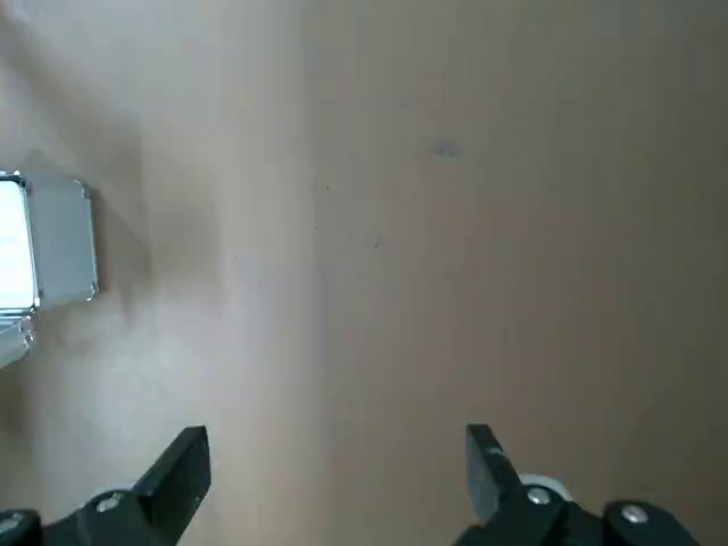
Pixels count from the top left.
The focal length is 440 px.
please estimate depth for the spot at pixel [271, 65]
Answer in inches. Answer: 22.6 inches
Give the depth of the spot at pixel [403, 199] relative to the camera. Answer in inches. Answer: 23.2 inches
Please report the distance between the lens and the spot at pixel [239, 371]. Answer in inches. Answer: 24.5 inches
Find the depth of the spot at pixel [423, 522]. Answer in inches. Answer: 25.1 inches
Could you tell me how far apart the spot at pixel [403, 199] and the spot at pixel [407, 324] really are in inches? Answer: 6.7 inches
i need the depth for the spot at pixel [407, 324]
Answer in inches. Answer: 23.9 inches
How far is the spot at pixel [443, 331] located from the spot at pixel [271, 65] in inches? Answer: 16.6 inches
